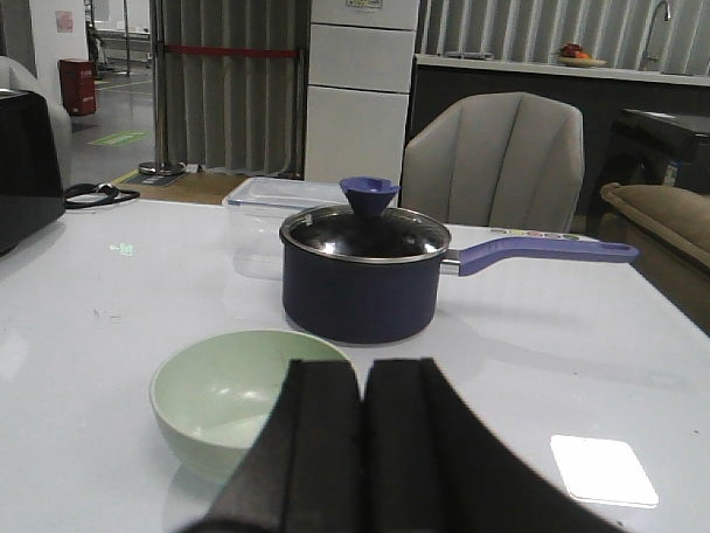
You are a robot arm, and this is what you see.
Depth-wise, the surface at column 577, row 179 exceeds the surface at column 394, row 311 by 862 mm.
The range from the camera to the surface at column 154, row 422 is 429 mm.
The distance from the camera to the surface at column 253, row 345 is 460 mm.
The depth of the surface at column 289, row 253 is 554 mm.
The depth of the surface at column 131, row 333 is 540 mm.
